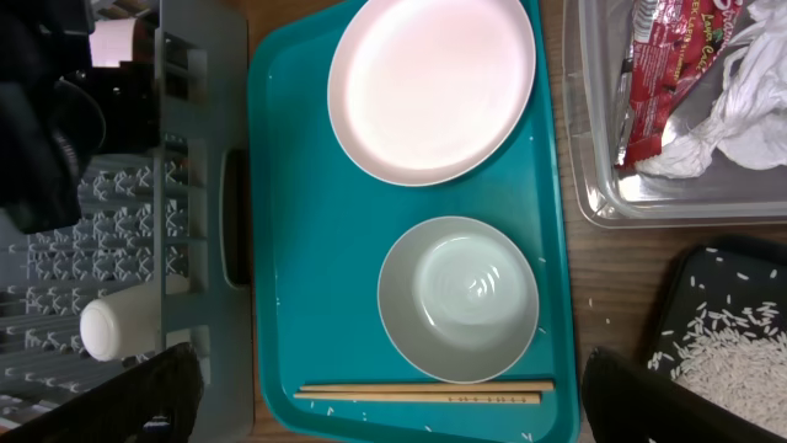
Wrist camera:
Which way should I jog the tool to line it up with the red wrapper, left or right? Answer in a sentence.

To line up with the red wrapper, the gripper must shift right.

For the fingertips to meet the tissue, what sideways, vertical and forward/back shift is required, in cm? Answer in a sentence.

Using the gripper's own axes, the move from the fingertips to the tissue is 20.6 cm right, 2.6 cm up and 16.8 cm forward.

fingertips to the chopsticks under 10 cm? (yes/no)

No

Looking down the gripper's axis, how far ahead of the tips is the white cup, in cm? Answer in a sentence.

In the pointing direction, the distance still to close between the jaws and the white cup is 21.0 cm.

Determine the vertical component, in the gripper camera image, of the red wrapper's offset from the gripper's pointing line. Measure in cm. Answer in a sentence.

In the gripper's frame, the red wrapper sits relative to its pointing line, up or down, at 5.8 cm up.

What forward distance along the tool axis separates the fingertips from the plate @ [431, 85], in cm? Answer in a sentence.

Along where the gripper points, the separation between its tips and the plate is 29.6 cm.

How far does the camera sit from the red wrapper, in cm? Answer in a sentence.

Seen from the camera, the red wrapper lies at a depth of 25.3 cm.

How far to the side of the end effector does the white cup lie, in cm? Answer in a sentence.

Compared with the fingertips, the white cup sits off to the side by 24.4 cm left.

